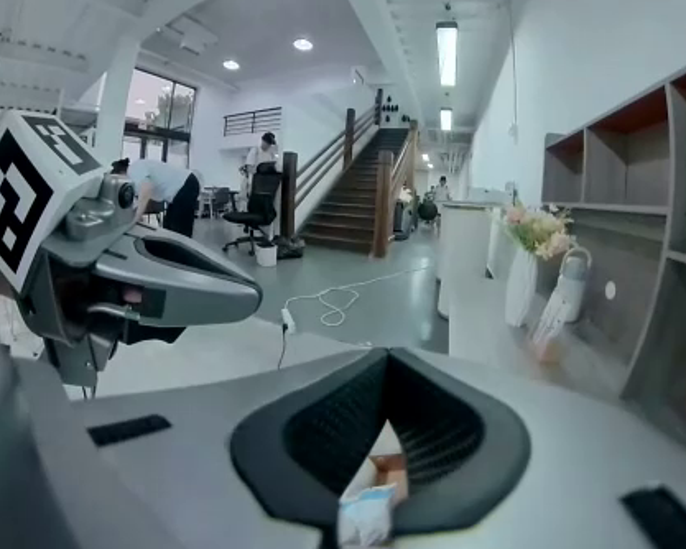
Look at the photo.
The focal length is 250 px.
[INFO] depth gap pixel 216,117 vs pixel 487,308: 4.18 m
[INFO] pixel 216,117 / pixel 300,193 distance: 3.54 m
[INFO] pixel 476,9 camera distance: 1.22 m
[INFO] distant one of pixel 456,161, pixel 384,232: Pixel 456,161
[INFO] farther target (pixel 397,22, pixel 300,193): Pixel 300,193
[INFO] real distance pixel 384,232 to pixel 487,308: 2.37 m
